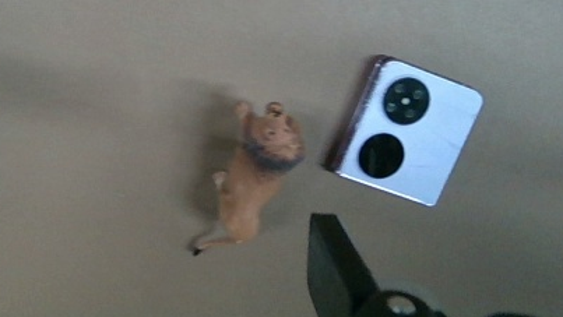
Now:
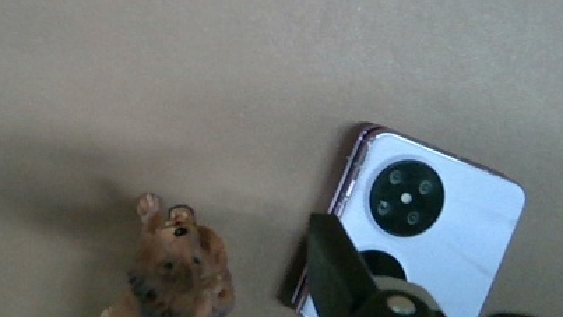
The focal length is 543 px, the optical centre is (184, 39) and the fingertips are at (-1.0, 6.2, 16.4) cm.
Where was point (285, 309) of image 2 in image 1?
[328, 172]
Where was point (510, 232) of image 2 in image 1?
[472, 122]
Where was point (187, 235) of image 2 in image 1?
[281, 116]
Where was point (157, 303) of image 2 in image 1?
[265, 152]
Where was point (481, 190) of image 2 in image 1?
[454, 96]
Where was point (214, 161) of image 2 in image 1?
[279, 82]
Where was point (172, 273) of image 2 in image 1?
[273, 136]
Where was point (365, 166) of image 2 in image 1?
[380, 82]
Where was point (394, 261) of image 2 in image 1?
[397, 141]
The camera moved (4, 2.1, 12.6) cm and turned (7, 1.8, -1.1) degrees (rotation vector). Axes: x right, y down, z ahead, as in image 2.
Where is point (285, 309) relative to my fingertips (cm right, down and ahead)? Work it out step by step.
Same point in image 1: (328, 172)
Lens distortion: small
Corrected for the turn = (328, 172) rotated by (-7, -1.8, 1.1) degrees = (312, 246)
Parallax in y = 246 − 309 = -63 px
Pixels from centre = 246 − 39 = 207 px
Depth = (focal length × move down − pixels from centre × move ahead) ÷ parallax = (543 × 2.1 − 207 × 12.6) ÷ (-63) = (1140.3 − 2608.2) ÷ (-63) = -1467.9 ÷ (-63) = 23.3 cm
Right of the camera = (x − centre x) × depth ÷ focal length = (285 − 184) × 23.3 ÷ 543 = 4.3 cm
Down from the camera = (y − centre y) × depth ÷ focal length = (309 − 39) × 23.3 ÷ 543 = 11.6 cm
From the fingertips = (right, down, depth) − fingertips = (4.3, 11.6, 23.3) − (-1.0, 6.2, 16.4) = (5.3, 5.4, 6.9) cm
Is that point where the fingertips would close? no
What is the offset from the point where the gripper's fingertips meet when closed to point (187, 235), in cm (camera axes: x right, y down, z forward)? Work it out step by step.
Same point in image 1: (281, 116)
Lens distortion: small
Corrected for the turn = (281, 116) rotated by (-7, -1.8, 1.1) degrees = (264, 186)
Parallax in x = 264 − 187 = 77 px
Pixels from centre = 264 − 184 = 80 px
Depth = (focal length × move right − pixels from centre × move ahead) ÷ parallax = (543 × 4 − 80 × 12.6) ÷ 77 = (2172 − 1008) ÷ 77 = 1164 ÷ 77 = 15.1 cm
Right of the camera = (x − centre x) × depth ÷ focal length = (187 − 184) × 15.1 ÷ 543 = 0.1 cm
Down from the camera = (y − centre y) × depth ÷ focal length = (235 − 39) × 15.1 ÷ 543 = 5.5 cm
From the fingertips = (right, down, depth) − fingertips = (0.1, 5.5, 15.1) − (-1.0, 6.2, 16.4) = (1.1, -0.7, -1.3) cm
Is that point where the fingertips would close? yes
